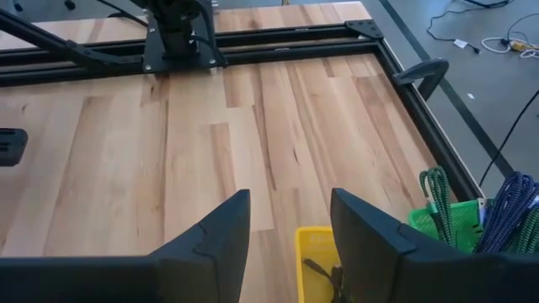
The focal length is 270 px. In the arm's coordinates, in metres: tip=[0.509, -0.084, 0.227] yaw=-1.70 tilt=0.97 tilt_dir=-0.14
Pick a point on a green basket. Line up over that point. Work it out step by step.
Green basket: at (465, 214)
Going straight down, the gripper lands at: (272, 291)
Offset right in the picture ≈ 0.215 m
Offset up in the picture ≈ 0.072 m
Picture right, in the arm's axes = (cos(yaw), sin(yaw)) = (cos(-1.70), sin(-1.70)) = (-0.129, -0.992)
Picture up, in the arm's axes = (-sin(yaw), cos(yaw)) = (0.992, -0.129)
Move = offset right × picture right + offset up × picture up = 0.215 × (-0.129, -0.992) + 0.072 × (0.992, -0.129) = (0.044, -0.223) m
Goal = tip + move = (0.509, -0.084) + (0.044, -0.223) = (0.553, -0.307) m
Distance to move = √(0.044² + (-0.223)²) = 0.227 m
Lined up before the move (within 0.02 m)? 0.227 ≥ 0.02, so no
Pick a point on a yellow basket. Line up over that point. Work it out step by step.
Yellow basket: at (315, 242)
Going straight down, the gripper lands at: (272, 291)
Offset right in the picture ≈ 0.046 m
Offset up in the picture ≈ 0.044 m
Picture right, in the arm's axes = (cos(yaw), sin(yaw)) = (cos(-1.70), sin(-1.70)) = (-0.129, -0.992)
Picture up, in the arm's axes = (-sin(yaw), cos(yaw)) = (0.992, -0.129)
Move = offset right × picture right + offset up × picture up = 0.046 × (-0.129, -0.992) + 0.044 × (0.992, -0.129) = (0.038, -0.051) m
Goal = tip + move = (0.509, -0.084) + (0.038, -0.051) = (0.547, -0.135) m
Distance to move = √(0.038² + (-0.051)²) = 0.064 m
Lined up before the move (within 0.02 m)? 0.064 ≥ 0.02, so no
